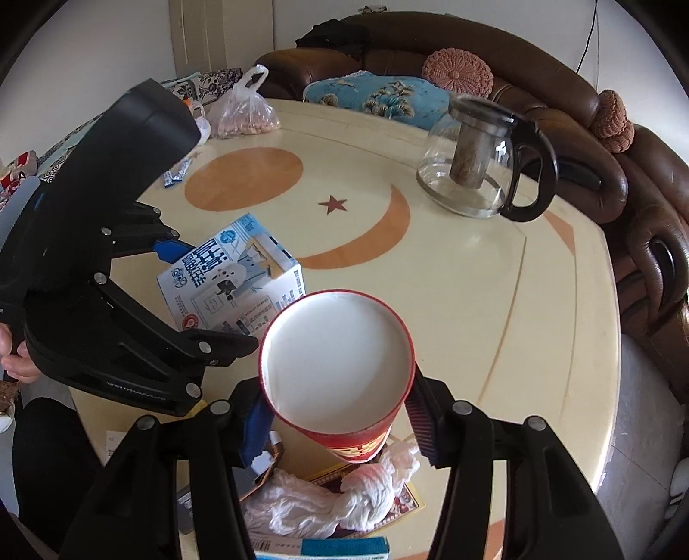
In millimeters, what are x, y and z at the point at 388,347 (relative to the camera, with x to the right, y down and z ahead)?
(16, 19, 86)

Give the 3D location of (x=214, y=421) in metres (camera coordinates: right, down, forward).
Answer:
(-0.039, 0.040, 0.067)

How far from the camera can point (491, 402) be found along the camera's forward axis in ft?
0.610

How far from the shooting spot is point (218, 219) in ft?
1.016

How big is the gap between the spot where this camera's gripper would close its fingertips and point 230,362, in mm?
64

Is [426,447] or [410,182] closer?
[426,447]

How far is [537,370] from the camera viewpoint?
0.655ft

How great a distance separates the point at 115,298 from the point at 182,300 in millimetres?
58

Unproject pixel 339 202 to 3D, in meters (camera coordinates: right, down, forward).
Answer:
(-0.002, -0.112, 0.327)

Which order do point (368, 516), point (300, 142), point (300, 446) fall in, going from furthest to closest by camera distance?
point (300, 142) > point (300, 446) > point (368, 516)

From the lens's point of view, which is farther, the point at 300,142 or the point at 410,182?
the point at 300,142

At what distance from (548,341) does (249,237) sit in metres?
0.301

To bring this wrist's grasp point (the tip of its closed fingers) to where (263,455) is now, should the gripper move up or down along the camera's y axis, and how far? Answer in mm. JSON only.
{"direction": "down", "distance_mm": 54}

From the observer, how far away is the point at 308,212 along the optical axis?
31.5cm

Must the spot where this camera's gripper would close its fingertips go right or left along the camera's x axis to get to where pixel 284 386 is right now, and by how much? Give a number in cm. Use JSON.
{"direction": "left", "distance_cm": 1.9}

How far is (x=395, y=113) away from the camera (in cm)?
82.1

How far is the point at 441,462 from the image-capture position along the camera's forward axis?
62 mm

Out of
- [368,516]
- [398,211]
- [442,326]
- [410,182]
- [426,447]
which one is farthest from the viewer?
[410,182]

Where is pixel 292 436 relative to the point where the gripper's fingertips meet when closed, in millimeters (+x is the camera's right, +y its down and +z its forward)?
(-37, 72, 44)

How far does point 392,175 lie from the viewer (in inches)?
14.69

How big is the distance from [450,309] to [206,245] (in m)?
0.217

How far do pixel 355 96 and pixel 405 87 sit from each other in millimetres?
223

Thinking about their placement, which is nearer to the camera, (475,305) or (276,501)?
(276,501)

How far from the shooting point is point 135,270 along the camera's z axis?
0.260 metres

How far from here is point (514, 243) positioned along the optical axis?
0.300m

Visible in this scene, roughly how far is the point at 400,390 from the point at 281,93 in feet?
4.973

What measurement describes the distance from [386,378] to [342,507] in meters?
0.095
